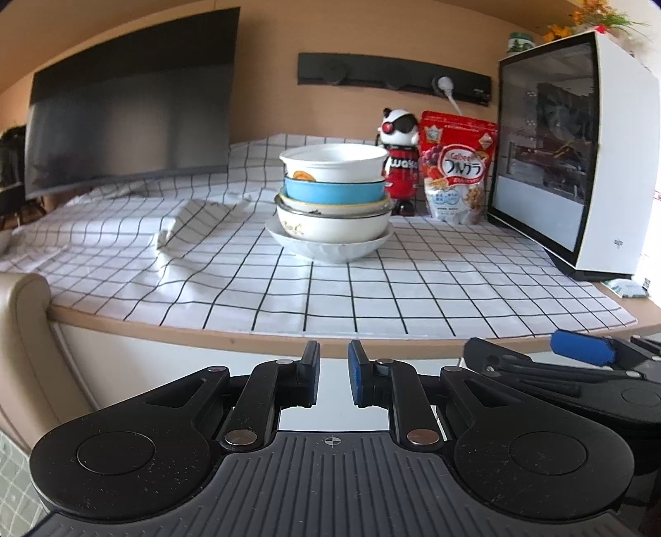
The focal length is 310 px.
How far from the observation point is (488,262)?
0.454 m

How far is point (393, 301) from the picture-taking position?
332 millimetres

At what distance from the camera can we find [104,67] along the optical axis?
523 mm

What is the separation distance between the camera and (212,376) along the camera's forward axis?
8.6cm

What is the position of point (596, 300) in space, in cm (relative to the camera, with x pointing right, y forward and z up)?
(40.4, 34.3, -4.5)

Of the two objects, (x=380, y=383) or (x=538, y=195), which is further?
(x=538, y=195)

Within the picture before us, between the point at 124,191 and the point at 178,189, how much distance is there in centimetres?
16.1

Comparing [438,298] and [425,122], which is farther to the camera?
[425,122]

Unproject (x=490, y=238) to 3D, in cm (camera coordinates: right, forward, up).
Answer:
(32.6, 57.7, 6.8)

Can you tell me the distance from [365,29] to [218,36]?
35.9 centimetres

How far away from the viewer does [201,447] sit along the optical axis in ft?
0.175

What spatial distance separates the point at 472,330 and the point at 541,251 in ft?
1.277

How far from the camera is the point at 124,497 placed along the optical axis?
0.114 ft

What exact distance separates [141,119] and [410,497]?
82.1 cm

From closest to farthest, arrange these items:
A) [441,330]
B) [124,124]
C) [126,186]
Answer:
[441,330] < [124,124] < [126,186]

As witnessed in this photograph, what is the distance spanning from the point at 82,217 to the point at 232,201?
359 mm

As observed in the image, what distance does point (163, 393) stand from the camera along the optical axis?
0.073 metres

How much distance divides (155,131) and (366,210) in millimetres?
565

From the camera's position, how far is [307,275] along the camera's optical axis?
0.384 m

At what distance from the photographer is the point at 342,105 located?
684 mm

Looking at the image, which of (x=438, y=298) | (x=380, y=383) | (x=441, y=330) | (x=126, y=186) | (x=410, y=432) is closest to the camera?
(x=410, y=432)

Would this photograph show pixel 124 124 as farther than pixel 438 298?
Yes

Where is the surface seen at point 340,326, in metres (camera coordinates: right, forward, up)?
(0.007, 0.287, -0.052)
